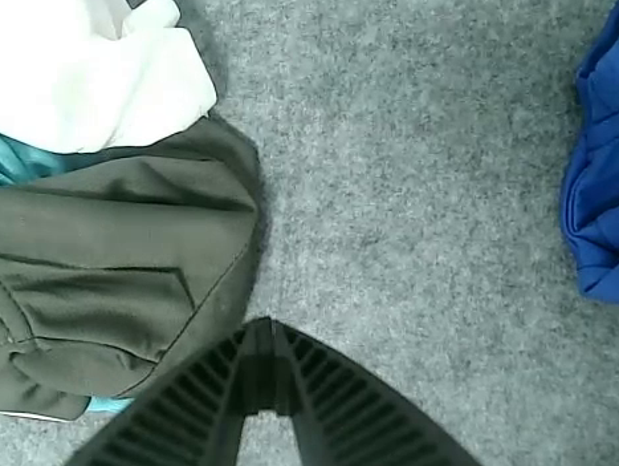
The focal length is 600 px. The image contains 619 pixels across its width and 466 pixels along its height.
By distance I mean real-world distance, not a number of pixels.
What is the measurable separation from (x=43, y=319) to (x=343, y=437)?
0.475ft

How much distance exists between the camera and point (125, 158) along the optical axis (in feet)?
0.698

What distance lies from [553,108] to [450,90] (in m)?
0.041

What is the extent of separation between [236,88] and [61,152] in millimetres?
72

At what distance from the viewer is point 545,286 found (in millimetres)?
244

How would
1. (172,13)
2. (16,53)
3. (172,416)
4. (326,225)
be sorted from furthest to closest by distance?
(326,225), (172,13), (16,53), (172,416)

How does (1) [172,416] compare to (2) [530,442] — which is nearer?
(1) [172,416]

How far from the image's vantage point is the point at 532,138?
9.28 inches

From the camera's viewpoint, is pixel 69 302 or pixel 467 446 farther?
pixel 467 446

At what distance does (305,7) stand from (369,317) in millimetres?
127

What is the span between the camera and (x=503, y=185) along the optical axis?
239 mm

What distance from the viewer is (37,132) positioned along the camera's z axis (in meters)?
0.204

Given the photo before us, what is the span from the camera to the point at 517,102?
0.234 m

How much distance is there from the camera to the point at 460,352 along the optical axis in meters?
0.248

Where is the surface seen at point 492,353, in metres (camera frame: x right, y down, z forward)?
(0.076, 0.050, 0.248)

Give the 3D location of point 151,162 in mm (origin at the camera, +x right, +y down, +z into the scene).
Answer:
(-57, -26, 217)

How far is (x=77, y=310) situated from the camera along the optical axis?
20.7cm

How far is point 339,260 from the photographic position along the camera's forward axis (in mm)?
247

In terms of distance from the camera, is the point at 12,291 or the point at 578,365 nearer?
the point at 12,291

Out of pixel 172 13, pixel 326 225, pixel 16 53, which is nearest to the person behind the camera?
pixel 16 53

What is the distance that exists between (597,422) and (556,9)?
0.167 metres

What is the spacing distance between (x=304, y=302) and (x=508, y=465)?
110 mm

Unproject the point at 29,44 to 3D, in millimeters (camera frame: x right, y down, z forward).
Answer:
(-93, -62, 199)
